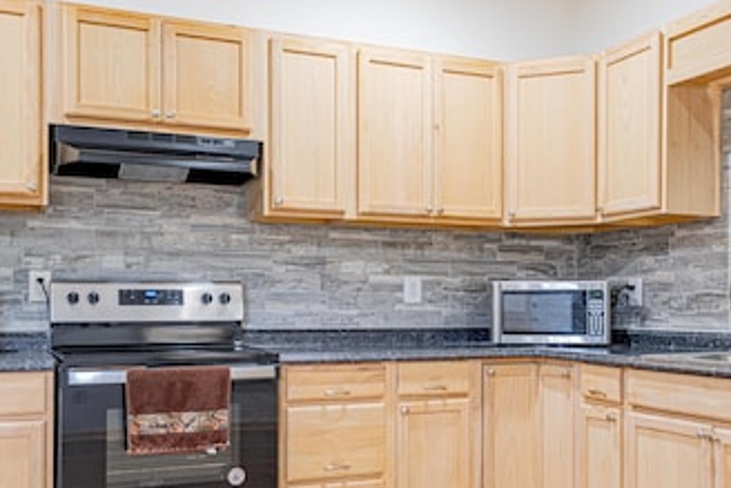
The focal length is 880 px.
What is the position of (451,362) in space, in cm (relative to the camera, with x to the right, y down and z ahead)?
(36, 50, 366)

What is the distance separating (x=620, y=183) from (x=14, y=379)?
251 cm

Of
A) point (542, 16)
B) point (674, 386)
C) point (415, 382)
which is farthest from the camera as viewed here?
point (542, 16)

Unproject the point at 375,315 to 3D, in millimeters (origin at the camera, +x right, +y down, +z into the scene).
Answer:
(53, 343, 4215)

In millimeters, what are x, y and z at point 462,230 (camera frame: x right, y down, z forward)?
(490, -66, 4390)

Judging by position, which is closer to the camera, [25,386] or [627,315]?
[25,386]

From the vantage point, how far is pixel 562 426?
3601mm

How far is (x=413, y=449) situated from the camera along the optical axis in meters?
3.58

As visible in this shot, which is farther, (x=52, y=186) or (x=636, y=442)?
(x=52, y=186)

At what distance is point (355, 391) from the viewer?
11.5 ft

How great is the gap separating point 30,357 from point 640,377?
2.21 metres

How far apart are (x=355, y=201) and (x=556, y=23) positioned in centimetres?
163

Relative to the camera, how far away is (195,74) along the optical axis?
3671 millimetres

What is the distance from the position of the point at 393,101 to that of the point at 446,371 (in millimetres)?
1228

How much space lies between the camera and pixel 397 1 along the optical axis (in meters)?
4.31

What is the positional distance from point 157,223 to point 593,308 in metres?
1.98

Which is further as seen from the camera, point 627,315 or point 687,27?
point 627,315

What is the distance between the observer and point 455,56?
4119 mm

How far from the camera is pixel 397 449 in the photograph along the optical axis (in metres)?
3.56

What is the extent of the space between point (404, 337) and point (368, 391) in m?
0.72

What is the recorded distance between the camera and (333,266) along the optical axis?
4157 mm

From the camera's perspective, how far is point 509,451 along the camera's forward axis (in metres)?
3.72

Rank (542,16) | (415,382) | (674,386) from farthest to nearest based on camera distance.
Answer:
(542,16)
(415,382)
(674,386)
